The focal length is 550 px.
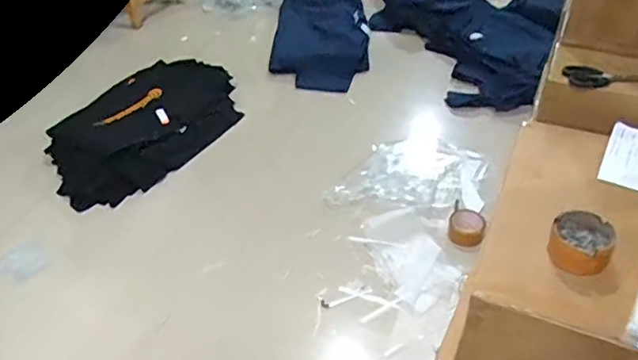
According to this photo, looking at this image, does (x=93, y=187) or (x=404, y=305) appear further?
(x=93, y=187)

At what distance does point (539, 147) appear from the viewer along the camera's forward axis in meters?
0.893

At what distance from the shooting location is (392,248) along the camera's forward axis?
148.0 centimetres

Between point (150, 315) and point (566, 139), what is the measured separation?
44.22 inches

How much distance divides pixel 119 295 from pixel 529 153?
45.04 inches

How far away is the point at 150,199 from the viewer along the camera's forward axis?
5.576ft

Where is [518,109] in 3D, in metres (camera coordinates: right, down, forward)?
(0.759, -0.269, 2.094)

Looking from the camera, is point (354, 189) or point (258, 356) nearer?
point (258, 356)

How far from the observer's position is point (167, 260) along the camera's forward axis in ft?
5.384

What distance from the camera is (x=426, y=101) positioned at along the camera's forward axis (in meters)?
2.204

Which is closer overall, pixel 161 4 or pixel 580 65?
pixel 580 65

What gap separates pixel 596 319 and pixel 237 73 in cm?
177.2

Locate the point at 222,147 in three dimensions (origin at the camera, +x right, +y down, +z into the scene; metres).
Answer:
(-0.340, -0.115, 1.934)

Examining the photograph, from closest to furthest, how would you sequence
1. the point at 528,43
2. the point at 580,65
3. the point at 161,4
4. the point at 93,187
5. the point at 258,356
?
1. the point at 580,65
2. the point at 258,356
3. the point at 93,187
4. the point at 528,43
5. the point at 161,4

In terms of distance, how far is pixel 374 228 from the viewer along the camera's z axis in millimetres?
1615

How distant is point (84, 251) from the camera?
5.133 feet

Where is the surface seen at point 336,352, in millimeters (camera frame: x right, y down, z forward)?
(42, 409, 1308)

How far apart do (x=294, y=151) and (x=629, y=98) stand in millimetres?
1296

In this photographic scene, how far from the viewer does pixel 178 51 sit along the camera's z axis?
8.046ft

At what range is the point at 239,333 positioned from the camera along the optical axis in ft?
4.488

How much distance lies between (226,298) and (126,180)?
19.58 inches

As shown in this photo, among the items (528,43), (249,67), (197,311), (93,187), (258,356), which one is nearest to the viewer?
(258,356)

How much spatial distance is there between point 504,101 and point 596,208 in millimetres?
1340
